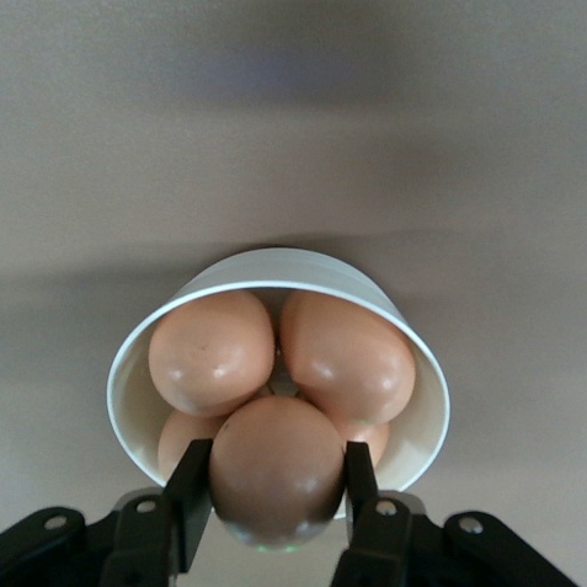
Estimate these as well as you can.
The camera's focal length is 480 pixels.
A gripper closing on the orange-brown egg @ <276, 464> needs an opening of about four centimetres.
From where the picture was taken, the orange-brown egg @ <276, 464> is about thirteen centimetres away.
